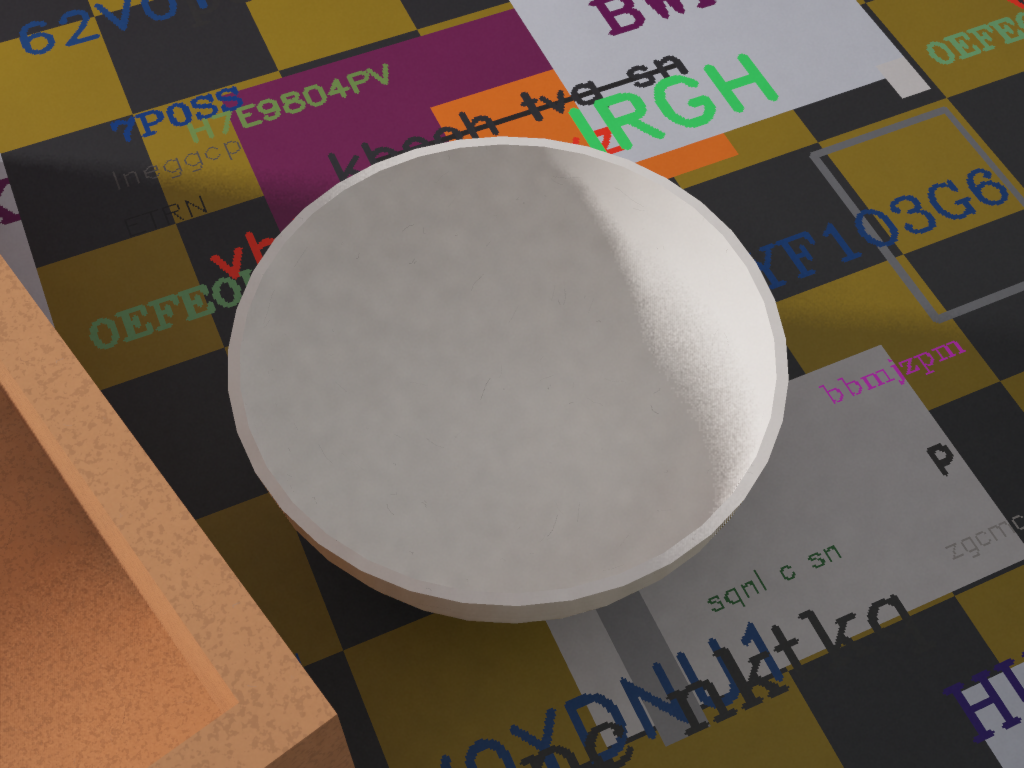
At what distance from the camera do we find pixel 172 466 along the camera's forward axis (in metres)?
0.371

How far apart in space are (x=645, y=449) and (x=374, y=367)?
0.271ft

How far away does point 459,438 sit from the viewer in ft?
1.221

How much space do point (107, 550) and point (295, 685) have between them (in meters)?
0.159

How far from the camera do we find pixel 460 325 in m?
0.386

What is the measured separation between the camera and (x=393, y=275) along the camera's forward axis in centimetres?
37.5

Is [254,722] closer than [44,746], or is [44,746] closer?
[254,722]

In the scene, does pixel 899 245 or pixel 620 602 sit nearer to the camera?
pixel 620 602

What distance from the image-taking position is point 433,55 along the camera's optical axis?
461 millimetres

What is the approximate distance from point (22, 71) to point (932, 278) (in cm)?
32.2

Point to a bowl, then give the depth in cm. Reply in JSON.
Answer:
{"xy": [507, 377], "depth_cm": 38.4}

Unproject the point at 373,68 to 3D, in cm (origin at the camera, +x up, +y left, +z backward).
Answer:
(11.3, 5.0, -45.7)

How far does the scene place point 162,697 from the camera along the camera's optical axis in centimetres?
33.1

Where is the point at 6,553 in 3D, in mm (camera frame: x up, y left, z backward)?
(-47, 139, -352)

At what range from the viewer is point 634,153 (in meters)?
0.437

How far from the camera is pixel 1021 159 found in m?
0.438

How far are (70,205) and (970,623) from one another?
307 millimetres
